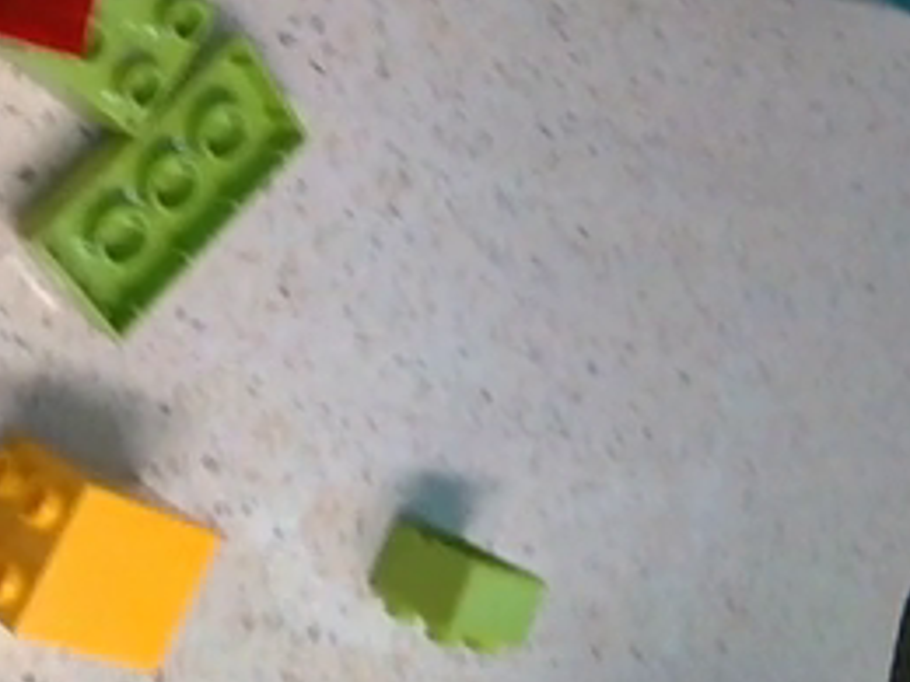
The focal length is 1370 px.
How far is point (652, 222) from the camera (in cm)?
42.4
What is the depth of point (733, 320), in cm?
46.3
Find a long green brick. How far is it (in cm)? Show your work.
Location: (148, 201)
Opposite edges: (67, 281), (270, 79)
Apparent size = sqrt((270 - 67)^2 + (281 - 79)^2) = 286 px
Actual size ≈ 6.3 cm
Distance = focal length * actual size / apparent size = 1370 * 6.3 / 286 = 30.2 cm
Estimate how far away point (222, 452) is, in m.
0.325
